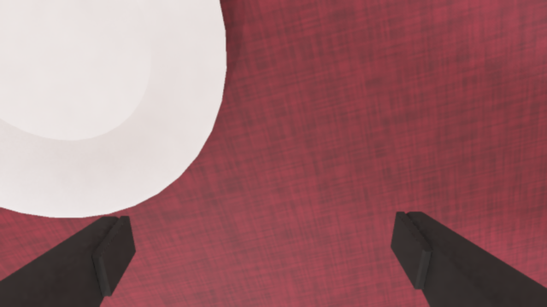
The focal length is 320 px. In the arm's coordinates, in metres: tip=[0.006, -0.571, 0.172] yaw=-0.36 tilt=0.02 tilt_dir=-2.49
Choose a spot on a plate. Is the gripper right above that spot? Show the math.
Plate: at (104, 100)
Where the gripper would land: (265, 125)
Gap right in the image ≈ -0.085 m
Gap up in the image ≈ 0.015 m
Image right, in the arm's axes = (cos(yaw), sin(yaw)) = (cos(-0.36), sin(-0.36)) = (0.936, -0.352)
Image up, in the arm's axes = (-sin(yaw), cos(yaw)) = (0.352, 0.936)
Move = gap right × image right + gap up × image up = -0.085 × (0.936, -0.352) + 0.015 × (0.352, 0.936) = (-0.074, 0.044) m
Target = tip + move = (0.006, -0.571) + (-0.074, 0.044) = (-0.068, -0.527) m
Length of the move = √((-0.074)² + 0.044²) = 0.086 m
Lined up (within 0.02 m)? 0.086 ≥ 0.02, so no
